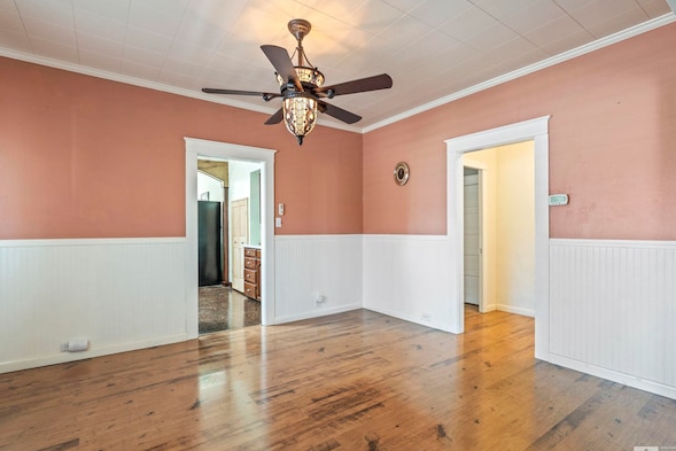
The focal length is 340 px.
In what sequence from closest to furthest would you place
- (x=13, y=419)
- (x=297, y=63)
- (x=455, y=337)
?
(x=13, y=419) → (x=297, y=63) → (x=455, y=337)

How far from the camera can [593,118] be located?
3.03 meters

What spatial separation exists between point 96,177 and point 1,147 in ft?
2.42

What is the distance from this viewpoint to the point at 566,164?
3.21m

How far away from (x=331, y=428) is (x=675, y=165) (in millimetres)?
3146

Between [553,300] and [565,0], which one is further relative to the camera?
[553,300]

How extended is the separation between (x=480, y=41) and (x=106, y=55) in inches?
133

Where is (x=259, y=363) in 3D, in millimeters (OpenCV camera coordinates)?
(-745, 1313, 3305)

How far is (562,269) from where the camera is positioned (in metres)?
3.24

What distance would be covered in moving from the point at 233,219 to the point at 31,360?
4.51 metres

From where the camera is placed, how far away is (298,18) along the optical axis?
102 inches

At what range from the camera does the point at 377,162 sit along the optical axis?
537 centimetres

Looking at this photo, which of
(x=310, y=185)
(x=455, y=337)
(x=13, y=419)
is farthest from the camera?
(x=310, y=185)

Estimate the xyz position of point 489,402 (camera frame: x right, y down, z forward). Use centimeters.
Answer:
(112, 130, 257)

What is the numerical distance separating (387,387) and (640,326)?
2.08 meters

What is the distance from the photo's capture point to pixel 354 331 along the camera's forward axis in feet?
14.2

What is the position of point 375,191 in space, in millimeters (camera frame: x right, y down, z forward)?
(593, -541, 5403)

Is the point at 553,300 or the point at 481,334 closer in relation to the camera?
the point at 553,300

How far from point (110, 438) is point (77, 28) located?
9.98 feet

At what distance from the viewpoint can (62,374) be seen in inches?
121

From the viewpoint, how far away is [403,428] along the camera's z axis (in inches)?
88.7

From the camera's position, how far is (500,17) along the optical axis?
8.65 ft

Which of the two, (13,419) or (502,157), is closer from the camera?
(13,419)
